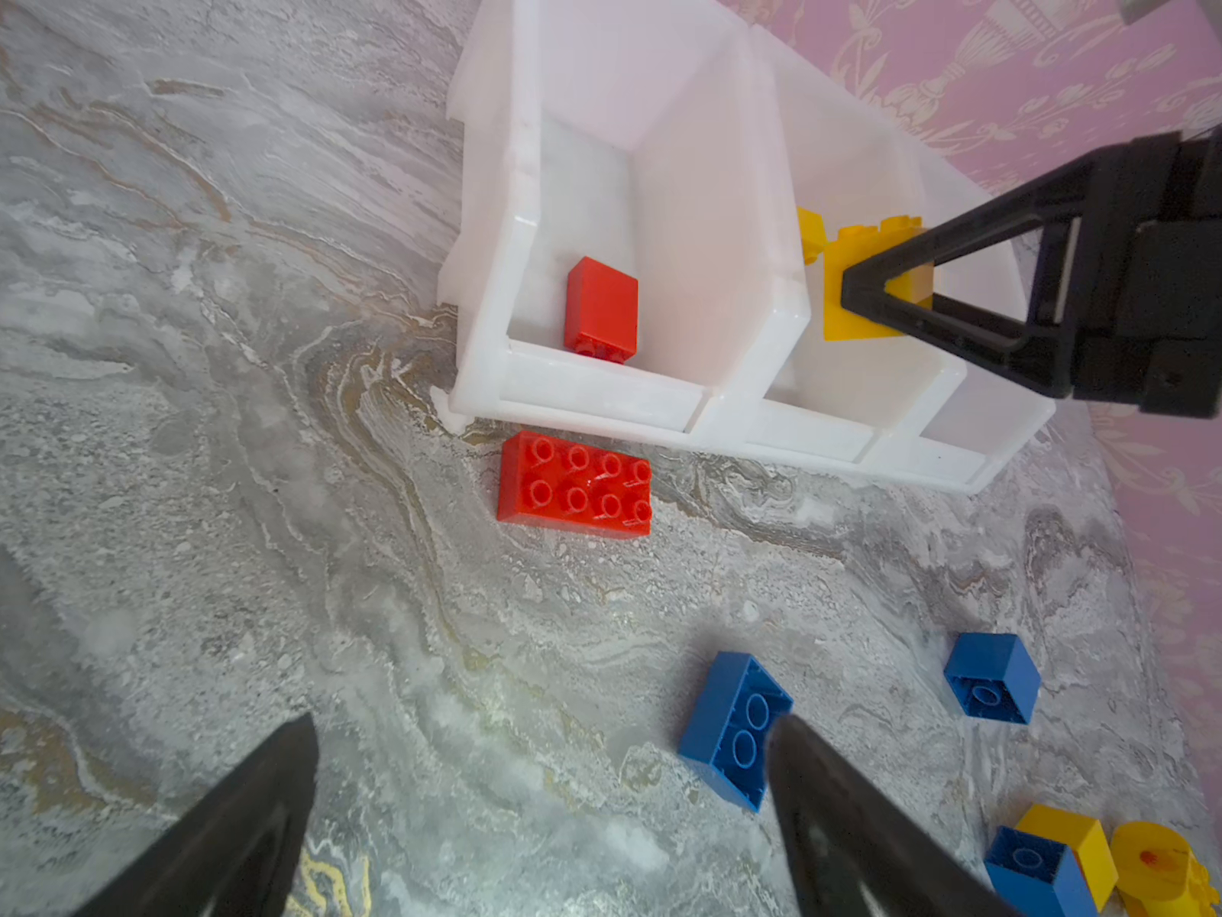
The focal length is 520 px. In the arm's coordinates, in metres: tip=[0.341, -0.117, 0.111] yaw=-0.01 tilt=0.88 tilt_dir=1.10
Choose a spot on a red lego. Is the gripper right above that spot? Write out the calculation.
Red lego: pixel (576, 488)
Going straight down, the gripper lands at: (400, 687)
Offset right in the image ≈ 0.057 m
Offset up in the image ≈ 0.066 m
Image right, in the arm's axes = (cos(yaw), sin(yaw)) = (cos(-0.01), sin(-0.01)) = (1.000, -0.010)
Image up, in the arm's axes = (-sin(yaw), cos(yaw)) = (0.010, 1.000)
Move = offset right · image right + offset up · image up = 0.057 · (1.000, -0.010) + 0.066 · (0.010, 1.000) = (0.058, 0.065) m
New position = tip + move = (0.341, -0.117) + (0.058, 0.065) = (0.399, -0.052) m
Distance to move = √(0.058² + 0.065²) = 0.087 m
Lined up (within 0.02 m)? 0.087 ≥ 0.02, so no
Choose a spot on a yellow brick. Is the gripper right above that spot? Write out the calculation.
Yellow brick: pixel (1049, 823)
Going straight down, the gripper lands at: (400, 687)
Offset right in the image ≈ 0.409 m
Offset up in the image ≈ -0.097 m
Image right, in the arm's axes = (cos(yaw), sin(yaw)) = (cos(-0.01), sin(-0.01)) = (1.000, -0.010)
Image up, in the arm's axes = (-sin(yaw), cos(yaw)) = (0.010, 1.000)
Move = offset right · image right + offset up · image up = 0.409 · (1.000, -0.010) + (-0.097) · (0.010, 1.000) = (0.408, -0.101) m
New position = tip + move = (0.341, -0.117) + (0.408, -0.101) = (0.749, -0.218) m
Distance to move = √(0.408² + (-0.101)²) = 0.420 m
Lined up (within 0.02 m)? 0.420 ≥ 0.02, so no
